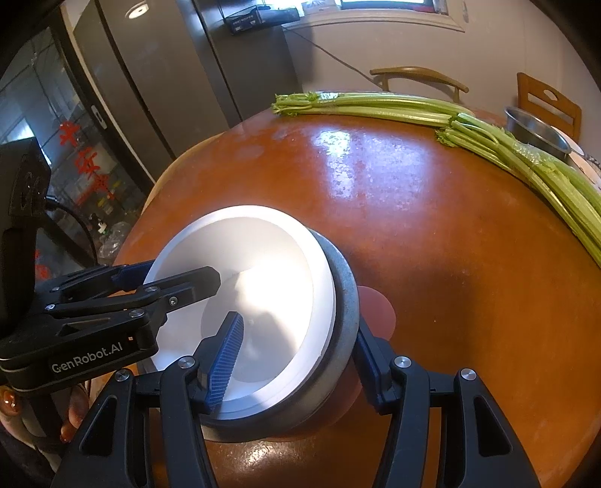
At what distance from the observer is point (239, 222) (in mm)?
130

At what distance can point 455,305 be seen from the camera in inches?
6.27

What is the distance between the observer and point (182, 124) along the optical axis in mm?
803

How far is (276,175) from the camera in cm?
31.5

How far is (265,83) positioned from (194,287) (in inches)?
42.54

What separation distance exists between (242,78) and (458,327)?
1.02 meters

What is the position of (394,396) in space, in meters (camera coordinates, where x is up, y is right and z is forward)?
(-0.048, 0.033, 0.064)

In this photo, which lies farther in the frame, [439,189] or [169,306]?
[439,189]

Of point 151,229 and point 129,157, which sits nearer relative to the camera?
point 151,229

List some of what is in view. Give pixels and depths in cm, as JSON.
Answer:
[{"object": "white bowl", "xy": [262, 270], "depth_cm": 14.9}, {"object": "pink round disc", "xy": [379, 311], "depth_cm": 14.3}, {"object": "grey bowl", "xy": [346, 285], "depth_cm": 10.7}]

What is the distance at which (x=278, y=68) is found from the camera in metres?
0.87

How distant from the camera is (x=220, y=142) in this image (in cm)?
44.7

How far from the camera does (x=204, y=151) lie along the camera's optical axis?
44.7 cm

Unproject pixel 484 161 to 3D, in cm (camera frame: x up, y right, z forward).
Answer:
(14.8, 29.1, 24.7)

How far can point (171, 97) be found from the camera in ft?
2.23

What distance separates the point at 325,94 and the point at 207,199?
0.32 meters

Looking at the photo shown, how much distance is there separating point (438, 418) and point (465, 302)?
0.10 meters

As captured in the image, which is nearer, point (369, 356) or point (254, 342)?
point (369, 356)
